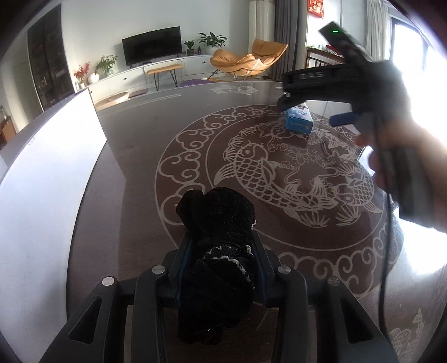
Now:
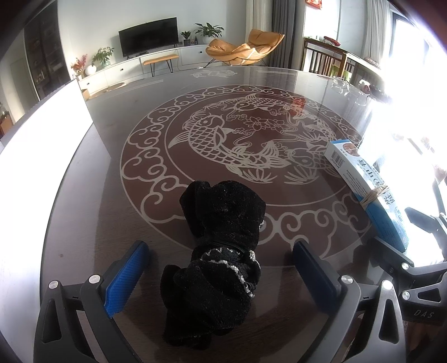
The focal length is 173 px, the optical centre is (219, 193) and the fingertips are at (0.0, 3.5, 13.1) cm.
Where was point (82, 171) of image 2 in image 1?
[104, 205]
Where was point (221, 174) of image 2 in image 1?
[278, 219]
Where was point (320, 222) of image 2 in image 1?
[365, 260]
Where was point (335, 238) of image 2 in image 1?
[375, 273]
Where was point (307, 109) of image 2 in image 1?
[336, 135]
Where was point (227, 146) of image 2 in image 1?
[279, 184]
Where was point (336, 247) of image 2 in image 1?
[375, 281]
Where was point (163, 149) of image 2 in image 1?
[208, 186]
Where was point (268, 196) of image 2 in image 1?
[325, 240]
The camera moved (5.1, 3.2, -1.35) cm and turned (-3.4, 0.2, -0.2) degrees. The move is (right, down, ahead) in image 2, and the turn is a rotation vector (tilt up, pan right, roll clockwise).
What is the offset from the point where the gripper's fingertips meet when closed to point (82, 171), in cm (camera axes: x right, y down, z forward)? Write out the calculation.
Same point in image 1: (104, 205)
Lens distortion: too large to triangulate
Depth ~ 16.6 cm
Right of the camera ~ -17.4 cm
Down from the camera ~ -2.8 cm
Offset = (right, down, depth) - fingertips = (-17.4, -2.8, 16.6) - (0.0, 3.5, 13.1) = (-17.4, -6.3, 3.5) cm
Would the fingertips close on that exact spot? no
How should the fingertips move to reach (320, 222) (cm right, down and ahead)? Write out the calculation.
Same point in image 1: (365, 260)
Lens distortion: too large to triangulate
Depth ~ 12.5 cm
Right of the camera ~ 8.5 cm
Down from the camera ~ 2.4 cm
Offset = (right, down, depth) - fingertips = (8.5, 2.4, 12.5) - (0.0, 3.5, 13.1) = (8.5, -1.1, -0.6) cm
Would the fingertips close on that exact spot? no
